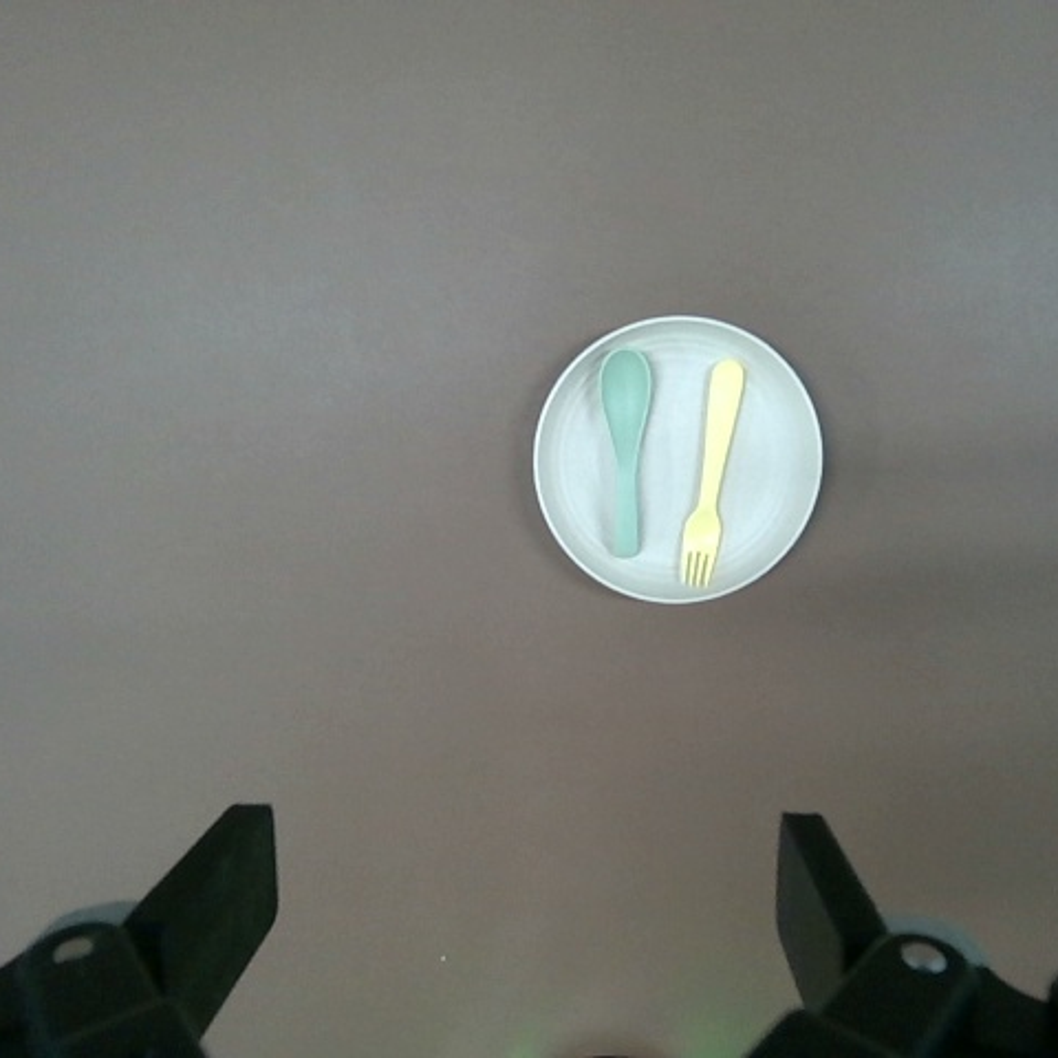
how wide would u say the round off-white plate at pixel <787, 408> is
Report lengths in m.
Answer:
I'd estimate 0.203 m.
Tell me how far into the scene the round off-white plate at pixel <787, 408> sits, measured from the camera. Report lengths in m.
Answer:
The camera is 0.600 m from the round off-white plate at pixel <787, 408>.
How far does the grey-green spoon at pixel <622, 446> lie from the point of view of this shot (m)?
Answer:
Its depth is about 0.602 m.
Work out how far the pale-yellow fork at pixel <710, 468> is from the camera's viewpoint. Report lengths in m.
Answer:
Somewhere near 0.607 m.
